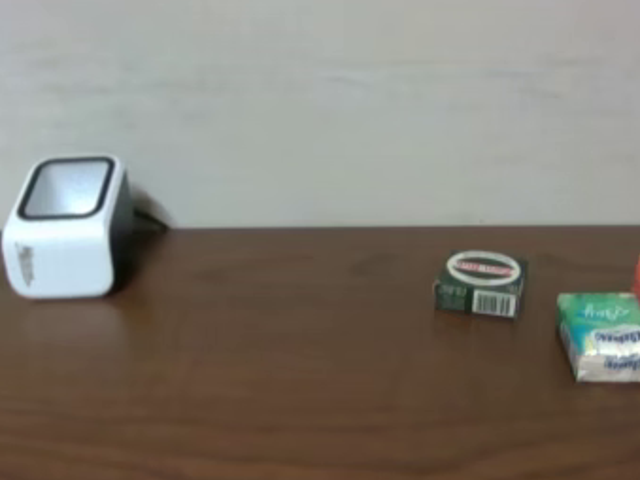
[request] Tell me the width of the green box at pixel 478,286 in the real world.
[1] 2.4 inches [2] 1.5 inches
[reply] 1
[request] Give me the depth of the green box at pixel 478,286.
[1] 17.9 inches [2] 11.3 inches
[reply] 1
